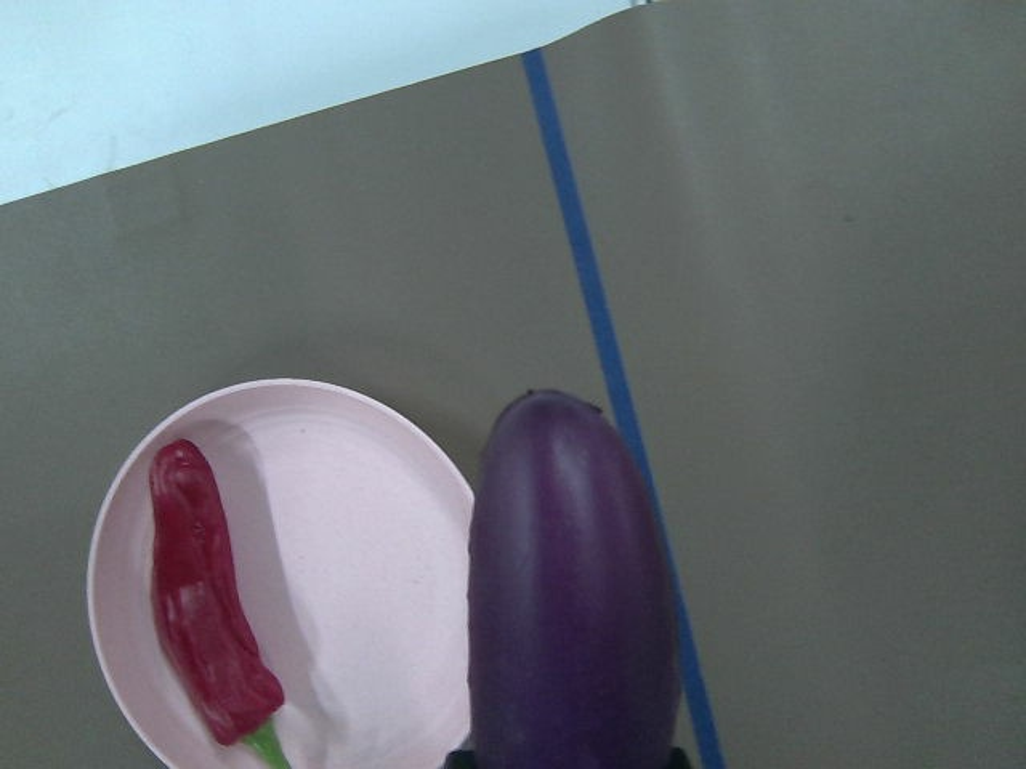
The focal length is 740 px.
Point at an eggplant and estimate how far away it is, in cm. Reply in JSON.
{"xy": [571, 676], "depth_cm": 12.8}
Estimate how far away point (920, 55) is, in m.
0.34
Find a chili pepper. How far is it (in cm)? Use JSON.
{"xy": [209, 641], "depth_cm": 34.4}
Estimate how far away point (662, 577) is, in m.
0.14
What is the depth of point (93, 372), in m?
0.39
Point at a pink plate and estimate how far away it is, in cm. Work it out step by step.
Pixel: (347, 508)
Opposite edges: (278, 380), (278, 736)
Span in the image = 736 - 380 = 356 px
Actual span ≈ 17.3 cm
Depth = focal length × actual span / span in the image = 740 × 17.3 / 356 = 36.0 cm
